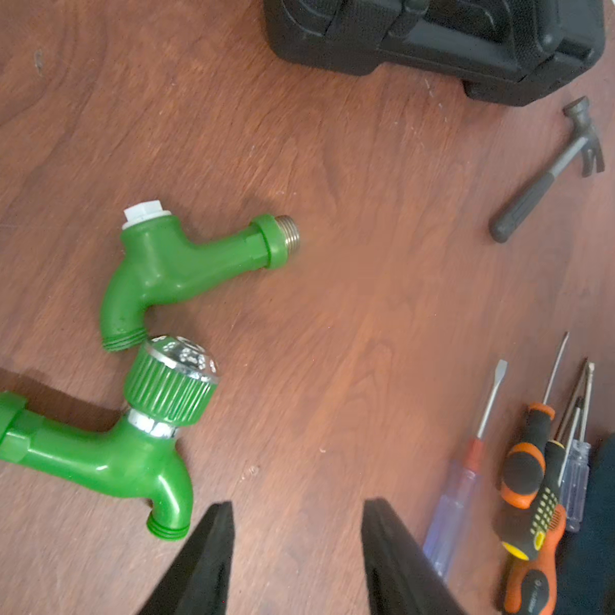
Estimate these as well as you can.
Q1. Drag the green tap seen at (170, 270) horizontally toward the nearest side edge of the frame. Which of its sides is at the front, left or right?
A1. left

Q2. Should the operator aim the camera further left or right to frame the green tap in the middle?
A2. left

Q3. Suppose the picture is rotated 270 degrees counterclockwise. Is the black tool case seen at (515, 47) then in the bottom or top half?
A3. bottom

